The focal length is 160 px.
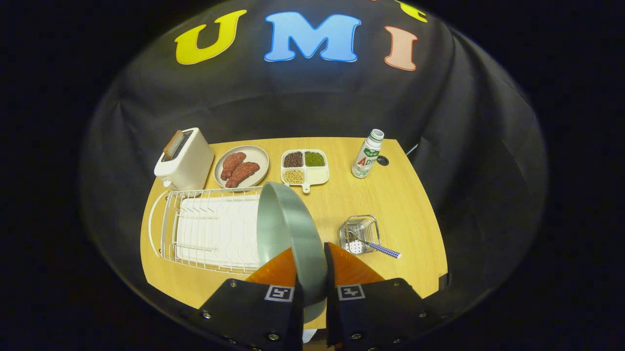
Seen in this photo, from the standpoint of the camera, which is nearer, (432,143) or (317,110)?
(317,110)

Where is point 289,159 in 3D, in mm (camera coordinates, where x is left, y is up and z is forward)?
(97, 90, 545)

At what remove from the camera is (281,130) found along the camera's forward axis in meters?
0.682

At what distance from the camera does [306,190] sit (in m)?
0.471

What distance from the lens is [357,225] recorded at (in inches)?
15.36

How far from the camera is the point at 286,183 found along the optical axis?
48.3cm

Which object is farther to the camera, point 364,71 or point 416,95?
point 416,95

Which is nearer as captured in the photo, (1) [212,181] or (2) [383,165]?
(1) [212,181]

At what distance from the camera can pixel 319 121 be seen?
67.5 cm

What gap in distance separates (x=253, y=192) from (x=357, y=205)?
0.318 m

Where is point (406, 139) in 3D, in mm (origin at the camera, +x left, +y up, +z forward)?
(-540, 293, 831)

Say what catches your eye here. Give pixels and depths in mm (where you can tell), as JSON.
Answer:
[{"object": "white toaster", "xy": [185, 158], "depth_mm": 339}, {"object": "wooden table", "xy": [390, 204], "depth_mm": 484}, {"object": "white wire dish rack", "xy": [205, 229]}, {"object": "small metal mesh basket", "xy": [359, 234]}, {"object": "grey-green plate", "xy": [283, 224]}, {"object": "white bottle", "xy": [367, 154], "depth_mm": 439}]

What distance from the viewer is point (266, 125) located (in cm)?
64.0

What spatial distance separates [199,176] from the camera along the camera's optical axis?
0.423 metres

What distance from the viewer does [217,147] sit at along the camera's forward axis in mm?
576

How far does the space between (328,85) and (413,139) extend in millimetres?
642

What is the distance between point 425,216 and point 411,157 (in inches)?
22.11

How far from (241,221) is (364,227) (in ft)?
1.096
